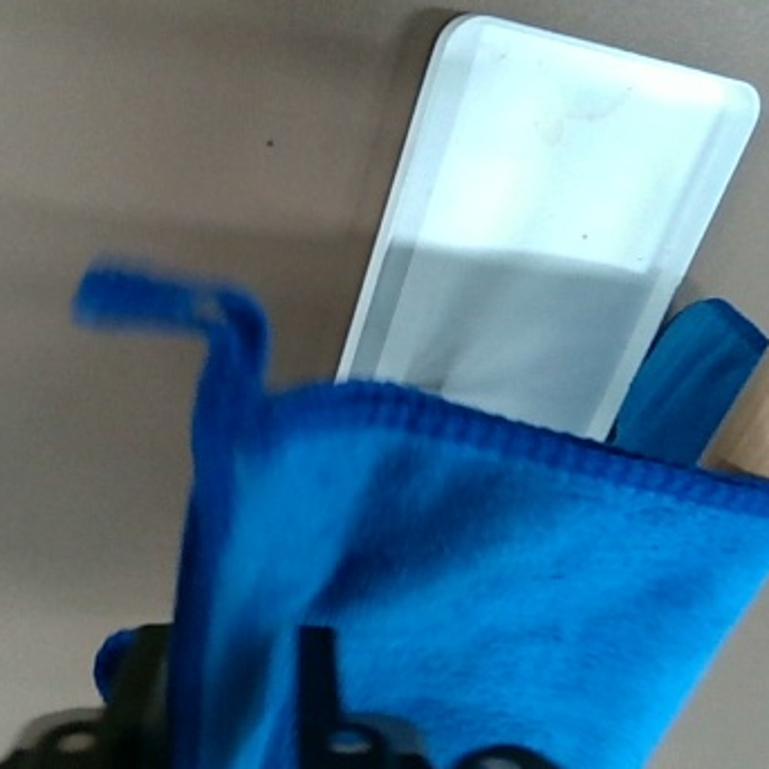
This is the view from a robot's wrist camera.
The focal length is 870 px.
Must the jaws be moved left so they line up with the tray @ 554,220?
No

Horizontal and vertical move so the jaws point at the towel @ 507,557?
Go 5.0 cm to the right and 3.1 cm up.

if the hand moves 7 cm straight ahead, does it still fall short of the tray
Yes

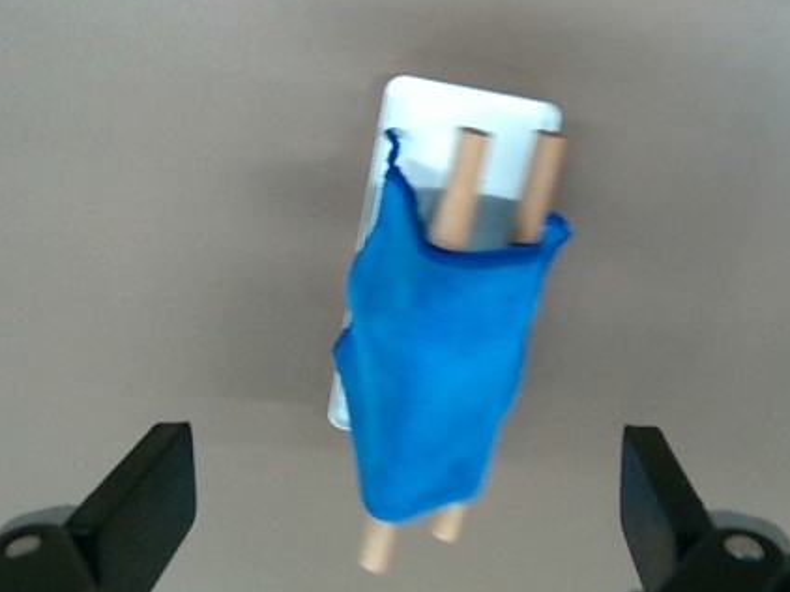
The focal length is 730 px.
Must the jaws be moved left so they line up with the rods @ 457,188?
No

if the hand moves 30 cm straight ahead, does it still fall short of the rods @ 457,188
No

